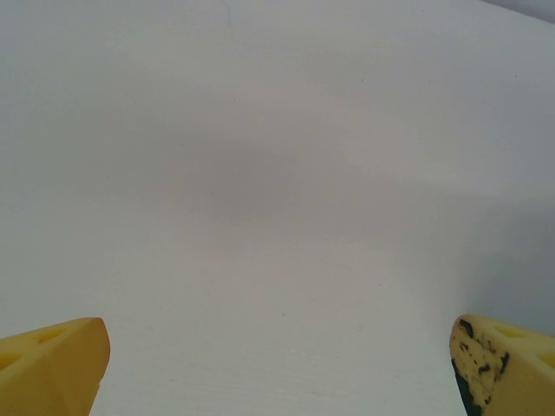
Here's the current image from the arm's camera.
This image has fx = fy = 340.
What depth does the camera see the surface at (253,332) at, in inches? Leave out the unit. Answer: 10
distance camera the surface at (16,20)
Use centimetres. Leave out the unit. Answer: 29
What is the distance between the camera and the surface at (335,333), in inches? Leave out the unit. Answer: 10
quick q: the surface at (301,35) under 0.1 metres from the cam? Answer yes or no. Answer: No.
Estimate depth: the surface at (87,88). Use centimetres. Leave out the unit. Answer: 28
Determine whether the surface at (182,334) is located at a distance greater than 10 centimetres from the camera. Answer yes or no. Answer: Yes.
